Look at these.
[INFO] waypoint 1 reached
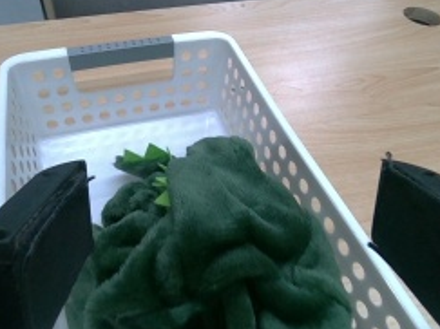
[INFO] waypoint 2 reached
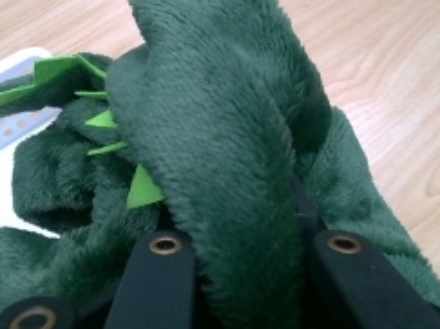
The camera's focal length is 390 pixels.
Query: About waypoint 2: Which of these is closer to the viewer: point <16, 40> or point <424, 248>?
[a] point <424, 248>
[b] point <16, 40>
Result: a
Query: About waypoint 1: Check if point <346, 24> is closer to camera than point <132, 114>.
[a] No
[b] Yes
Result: a
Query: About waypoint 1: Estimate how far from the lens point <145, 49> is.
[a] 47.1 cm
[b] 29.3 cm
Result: b
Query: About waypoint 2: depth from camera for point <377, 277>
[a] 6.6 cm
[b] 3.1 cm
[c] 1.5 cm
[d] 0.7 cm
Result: a
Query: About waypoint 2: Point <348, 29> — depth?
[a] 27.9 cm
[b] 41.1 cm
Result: b
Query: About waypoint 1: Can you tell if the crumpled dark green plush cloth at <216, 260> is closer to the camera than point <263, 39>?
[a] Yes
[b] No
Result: a
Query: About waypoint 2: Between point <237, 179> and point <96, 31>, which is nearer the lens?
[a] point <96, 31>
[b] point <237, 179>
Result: b
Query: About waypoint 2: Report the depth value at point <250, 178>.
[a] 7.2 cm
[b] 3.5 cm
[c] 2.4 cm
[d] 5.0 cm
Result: a
